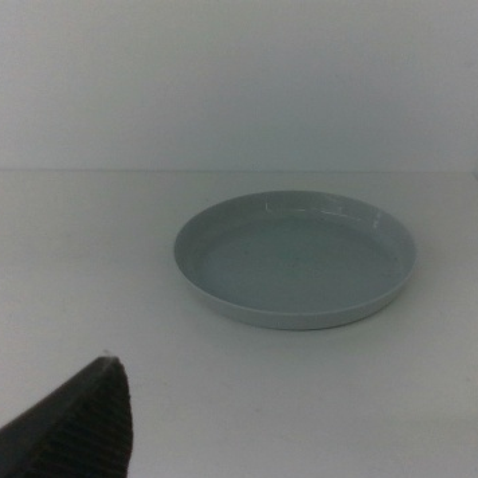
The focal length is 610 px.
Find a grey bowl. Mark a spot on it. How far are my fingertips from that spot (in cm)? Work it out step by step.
Where the fingertips would meet: at (317, 402), depth ~ 11.9 cm
Grey bowl: at (297, 257), depth ~ 48.5 cm
Ahead = object depth - fingertip depth = 48.5 - 11.9 = 36.6 cm
Right of the fingertips ~ 0.4 cm
Down from the fingertips ~ -1.8 cm
Straight-line distance = sqrt(ahead**2 + right**2 + down**2) = sqrt(36.6**2 + 0.4**2 + (-1.8)**2) = 36.6 cm
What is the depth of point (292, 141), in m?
0.638
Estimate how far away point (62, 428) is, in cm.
8.8
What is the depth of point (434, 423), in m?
0.345
